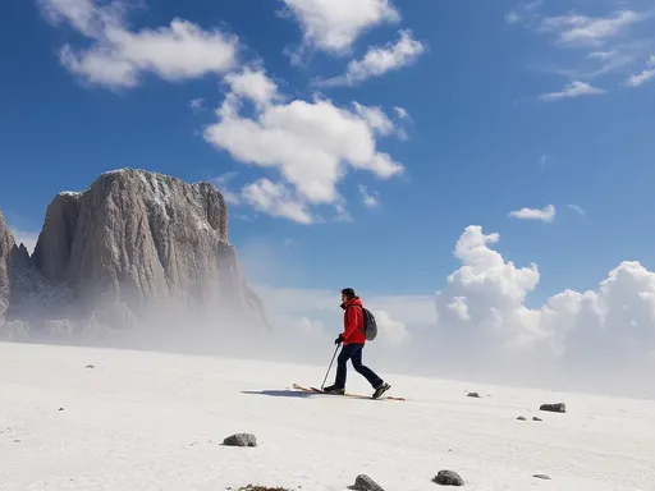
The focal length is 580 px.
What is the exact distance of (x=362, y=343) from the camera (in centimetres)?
1350

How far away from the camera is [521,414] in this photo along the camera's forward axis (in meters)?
11.2

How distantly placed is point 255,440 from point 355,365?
6.86 m

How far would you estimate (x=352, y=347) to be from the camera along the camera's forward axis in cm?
1341

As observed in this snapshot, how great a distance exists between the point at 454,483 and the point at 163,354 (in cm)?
2233

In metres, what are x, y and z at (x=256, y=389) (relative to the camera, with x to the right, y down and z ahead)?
(-1.65, 3.37, 13.32)

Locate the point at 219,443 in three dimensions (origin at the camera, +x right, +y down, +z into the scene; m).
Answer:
(-1.28, 2.35, 6.76)

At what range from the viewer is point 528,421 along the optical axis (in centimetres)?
1027

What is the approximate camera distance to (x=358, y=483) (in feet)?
16.6

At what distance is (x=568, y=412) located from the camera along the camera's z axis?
1260 cm

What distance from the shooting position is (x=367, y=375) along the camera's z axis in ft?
42.9

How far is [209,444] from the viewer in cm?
663

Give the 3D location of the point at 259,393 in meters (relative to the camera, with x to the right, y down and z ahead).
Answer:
(-1.49, 3.24, 12.48)

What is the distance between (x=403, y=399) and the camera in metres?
12.9
